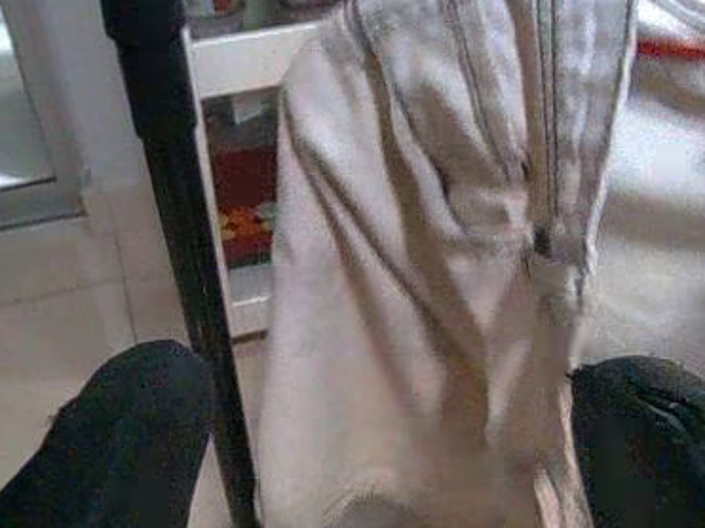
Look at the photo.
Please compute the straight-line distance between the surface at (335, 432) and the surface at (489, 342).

Approximately 0.126m.

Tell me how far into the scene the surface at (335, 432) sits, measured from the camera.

Approximately 0.406m.

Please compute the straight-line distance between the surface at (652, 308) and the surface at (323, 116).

Approximately 0.145m.

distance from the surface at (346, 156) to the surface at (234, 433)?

Approximately 0.226m.

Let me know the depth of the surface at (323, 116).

Approximately 0.304m.

